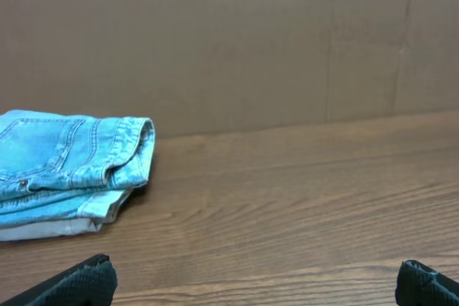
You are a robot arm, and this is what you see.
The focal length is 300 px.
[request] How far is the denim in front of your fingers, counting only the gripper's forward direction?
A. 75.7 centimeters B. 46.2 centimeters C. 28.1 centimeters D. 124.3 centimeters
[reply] C
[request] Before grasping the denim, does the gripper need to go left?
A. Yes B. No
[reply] A
